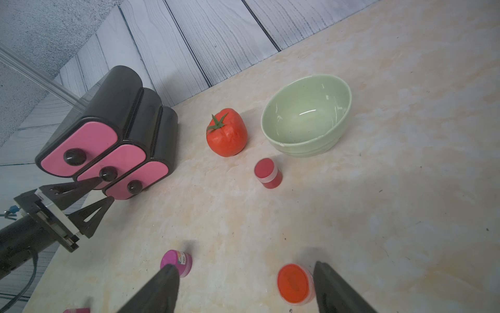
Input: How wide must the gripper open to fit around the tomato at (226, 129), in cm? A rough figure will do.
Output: roughly 7 centimeters
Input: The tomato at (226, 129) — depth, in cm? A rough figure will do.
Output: 29 centimeters from the camera.
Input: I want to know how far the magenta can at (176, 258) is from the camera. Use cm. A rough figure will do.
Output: About 25 centimeters.
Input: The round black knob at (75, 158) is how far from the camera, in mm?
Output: 302 millimeters.
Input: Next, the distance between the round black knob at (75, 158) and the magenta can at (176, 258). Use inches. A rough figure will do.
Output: Around 10 inches, point to point.
